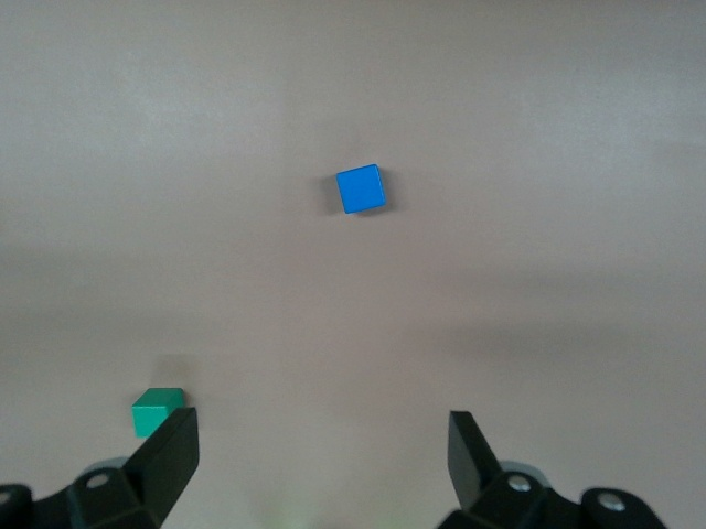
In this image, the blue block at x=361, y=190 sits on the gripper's right.
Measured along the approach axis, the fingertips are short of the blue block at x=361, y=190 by 36 cm.
